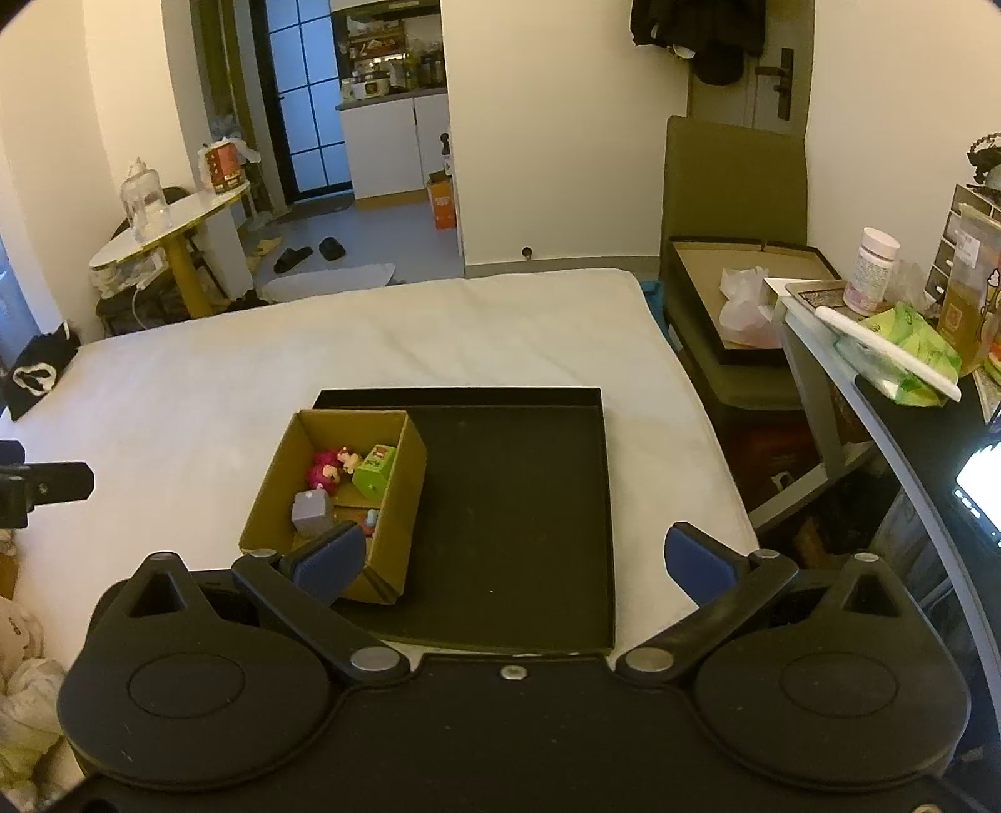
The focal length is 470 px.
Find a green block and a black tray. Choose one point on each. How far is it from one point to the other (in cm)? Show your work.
Green block: pixel (370, 475), depth ~ 51.0 cm
Black tray: pixel (512, 531), depth ~ 50.8 cm
Difference in the image plane ~ 17.4 cm
Depth difference = 51.0 - 50.8 = 0.2 cm
Total distance = sqrt(difference in the image plane**2 + depth difference**2) = sqrt(17.4**2 + 0.2**2) = 17.4 cm
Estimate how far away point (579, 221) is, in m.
1.771
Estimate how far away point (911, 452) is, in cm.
26.4
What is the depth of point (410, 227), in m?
2.419
